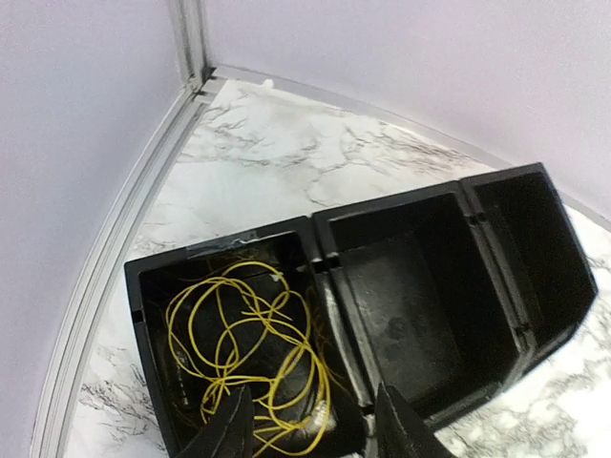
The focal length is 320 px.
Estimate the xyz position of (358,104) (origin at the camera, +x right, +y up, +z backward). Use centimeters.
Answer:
(5.7, 15.8, -36.5)

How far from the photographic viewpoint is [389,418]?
2.95 inches

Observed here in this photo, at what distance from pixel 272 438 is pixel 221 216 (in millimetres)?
190

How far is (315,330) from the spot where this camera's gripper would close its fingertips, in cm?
12.3

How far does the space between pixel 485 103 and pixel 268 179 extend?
25.4 centimetres

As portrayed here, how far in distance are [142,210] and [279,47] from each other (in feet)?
0.764

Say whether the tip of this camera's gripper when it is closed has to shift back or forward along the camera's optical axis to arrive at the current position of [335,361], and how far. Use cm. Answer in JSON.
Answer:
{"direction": "forward", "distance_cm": 8.9}

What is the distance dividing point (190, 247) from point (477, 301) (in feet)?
0.683

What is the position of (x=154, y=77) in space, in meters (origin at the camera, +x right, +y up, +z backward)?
(-0.175, 0.175, -0.300)

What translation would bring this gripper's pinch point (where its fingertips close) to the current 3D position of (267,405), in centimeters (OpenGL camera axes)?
(-3.3, -7.3, -12.1)

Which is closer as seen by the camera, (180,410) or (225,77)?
(180,410)

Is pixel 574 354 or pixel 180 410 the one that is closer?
pixel 180 410

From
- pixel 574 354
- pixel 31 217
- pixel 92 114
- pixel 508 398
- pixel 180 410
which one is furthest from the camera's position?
pixel 574 354

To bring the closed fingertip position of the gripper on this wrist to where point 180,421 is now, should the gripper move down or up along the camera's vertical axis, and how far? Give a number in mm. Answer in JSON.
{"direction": "down", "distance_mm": 57}

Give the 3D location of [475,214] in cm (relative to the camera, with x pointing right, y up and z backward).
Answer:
(12.2, 1.6, -21.8)

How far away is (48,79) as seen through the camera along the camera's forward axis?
0.163 metres

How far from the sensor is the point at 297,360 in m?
0.234

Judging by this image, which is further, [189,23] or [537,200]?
[189,23]

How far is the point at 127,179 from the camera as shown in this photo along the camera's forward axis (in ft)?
1.017

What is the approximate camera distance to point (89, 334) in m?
0.232

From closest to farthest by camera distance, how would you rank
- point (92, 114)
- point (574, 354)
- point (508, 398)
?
point (92, 114), point (508, 398), point (574, 354)

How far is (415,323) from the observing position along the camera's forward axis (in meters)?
0.262

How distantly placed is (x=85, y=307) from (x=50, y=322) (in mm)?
41

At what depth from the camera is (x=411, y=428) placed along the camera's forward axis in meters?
0.066

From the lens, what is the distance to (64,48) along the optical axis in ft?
0.542

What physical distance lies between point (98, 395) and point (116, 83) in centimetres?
28.1

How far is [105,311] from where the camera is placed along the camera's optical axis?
0.236 m
